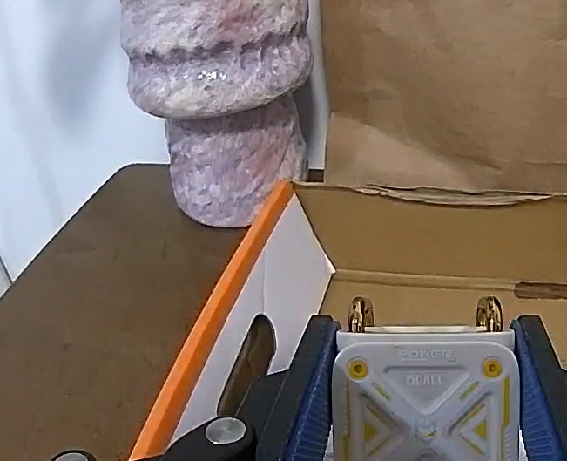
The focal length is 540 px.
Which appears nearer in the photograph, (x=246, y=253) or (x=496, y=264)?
(x=246, y=253)

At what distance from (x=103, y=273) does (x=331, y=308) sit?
170 millimetres

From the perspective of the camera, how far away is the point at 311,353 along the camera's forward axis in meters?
0.100

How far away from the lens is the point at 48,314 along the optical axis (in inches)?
13.38

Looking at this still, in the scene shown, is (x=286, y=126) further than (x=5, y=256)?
No

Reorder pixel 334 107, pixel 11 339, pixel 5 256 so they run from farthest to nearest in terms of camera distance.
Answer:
pixel 5 256 → pixel 334 107 → pixel 11 339

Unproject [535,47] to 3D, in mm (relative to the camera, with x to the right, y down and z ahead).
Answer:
(147, -110, 281)

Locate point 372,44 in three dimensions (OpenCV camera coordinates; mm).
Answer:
(55, -122, 333)

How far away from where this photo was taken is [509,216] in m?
0.267

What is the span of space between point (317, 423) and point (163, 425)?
10.4 cm

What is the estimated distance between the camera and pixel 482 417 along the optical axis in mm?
91

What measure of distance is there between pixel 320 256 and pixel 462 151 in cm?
11.8

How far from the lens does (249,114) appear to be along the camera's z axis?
0.347 m

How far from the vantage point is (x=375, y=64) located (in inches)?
13.39

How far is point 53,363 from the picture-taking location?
302mm

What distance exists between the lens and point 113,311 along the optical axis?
0.334 m

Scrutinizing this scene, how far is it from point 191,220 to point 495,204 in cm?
23.0

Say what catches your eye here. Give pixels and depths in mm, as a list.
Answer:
- power adapter (428,430): 92 mm
